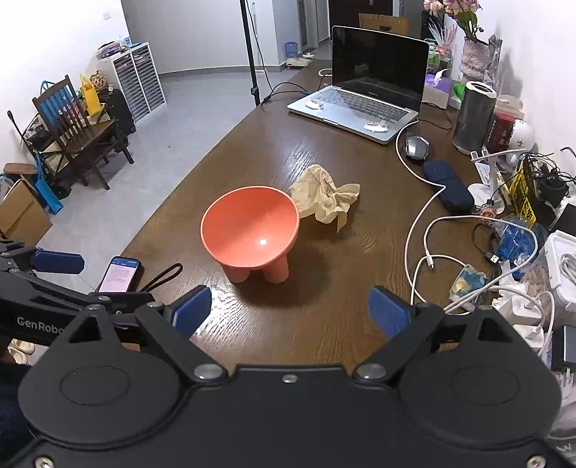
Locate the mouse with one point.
(415, 147)
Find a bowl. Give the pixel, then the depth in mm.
(249, 224), 404 millimetres
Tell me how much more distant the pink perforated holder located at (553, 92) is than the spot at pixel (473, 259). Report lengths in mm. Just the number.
Not in view
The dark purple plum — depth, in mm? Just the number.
Can't see any dark purple plum
